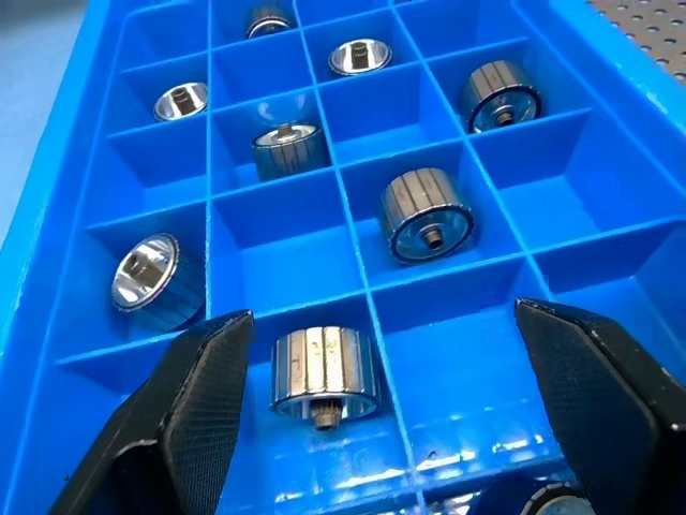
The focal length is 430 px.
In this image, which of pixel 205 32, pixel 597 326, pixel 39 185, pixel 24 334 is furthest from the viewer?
pixel 205 32

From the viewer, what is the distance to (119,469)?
2.26 inches

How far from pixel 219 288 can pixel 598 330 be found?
0.12m

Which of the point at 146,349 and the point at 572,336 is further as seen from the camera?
the point at 146,349

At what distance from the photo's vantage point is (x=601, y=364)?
0.07 m

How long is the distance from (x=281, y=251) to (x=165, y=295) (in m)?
0.05

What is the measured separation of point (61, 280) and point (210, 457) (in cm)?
9.9

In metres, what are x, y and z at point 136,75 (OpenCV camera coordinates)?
(-0.108, -0.095, 0.217)

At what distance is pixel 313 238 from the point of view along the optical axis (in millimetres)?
186

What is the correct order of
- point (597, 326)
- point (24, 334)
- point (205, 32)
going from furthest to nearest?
point (205, 32)
point (24, 334)
point (597, 326)

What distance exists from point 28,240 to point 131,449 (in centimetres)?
11.0

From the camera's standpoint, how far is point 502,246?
0.482 ft

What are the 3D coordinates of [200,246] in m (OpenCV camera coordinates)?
(-0.060, -0.005, 0.177)

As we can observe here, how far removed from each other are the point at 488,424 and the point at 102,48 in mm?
238

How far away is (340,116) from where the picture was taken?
208 mm

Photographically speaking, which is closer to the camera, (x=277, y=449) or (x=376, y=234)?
(x=277, y=449)

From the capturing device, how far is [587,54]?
0.16 metres

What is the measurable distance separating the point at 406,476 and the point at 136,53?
253 mm

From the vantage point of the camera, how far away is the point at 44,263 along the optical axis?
0.443ft

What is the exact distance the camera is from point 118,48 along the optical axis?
218 mm

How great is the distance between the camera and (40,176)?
153 millimetres

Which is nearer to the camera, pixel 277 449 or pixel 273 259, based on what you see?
pixel 277 449

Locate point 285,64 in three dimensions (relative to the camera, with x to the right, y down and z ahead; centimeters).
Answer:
(-3.2, -10.6, 23.0)
